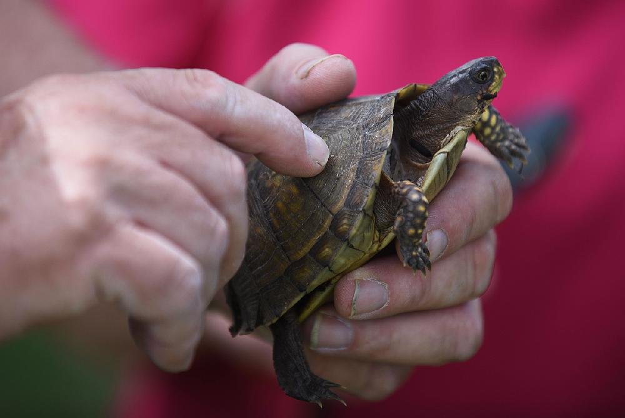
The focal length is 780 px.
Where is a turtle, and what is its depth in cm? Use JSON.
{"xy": [358, 204], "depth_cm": 28.5}
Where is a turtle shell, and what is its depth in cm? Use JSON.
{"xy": [323, 209], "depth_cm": 29.3}
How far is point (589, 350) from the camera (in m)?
0.42
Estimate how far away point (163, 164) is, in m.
0.23
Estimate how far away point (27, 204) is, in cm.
21.3
